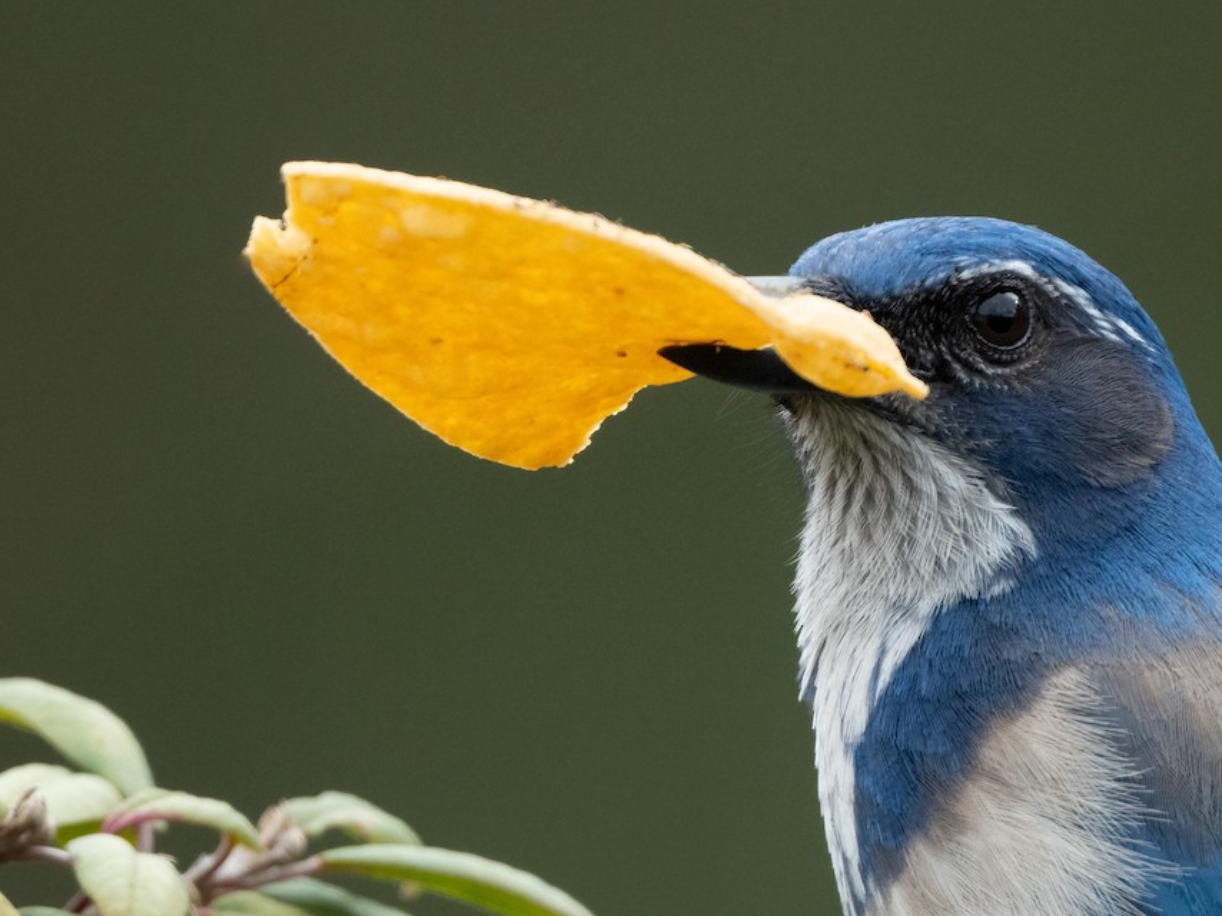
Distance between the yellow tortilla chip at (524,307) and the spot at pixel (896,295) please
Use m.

Close to 0.068 meters.

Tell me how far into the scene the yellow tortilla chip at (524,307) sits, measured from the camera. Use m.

0.291 meters or so.

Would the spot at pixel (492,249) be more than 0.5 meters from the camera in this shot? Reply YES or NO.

NO

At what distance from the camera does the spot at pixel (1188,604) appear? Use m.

I'd say 0.355 meters.

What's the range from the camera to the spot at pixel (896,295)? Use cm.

The camera is 34.9 centimeters from the spot at pixel (896,295).

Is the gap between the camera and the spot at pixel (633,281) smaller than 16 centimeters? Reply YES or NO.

NO

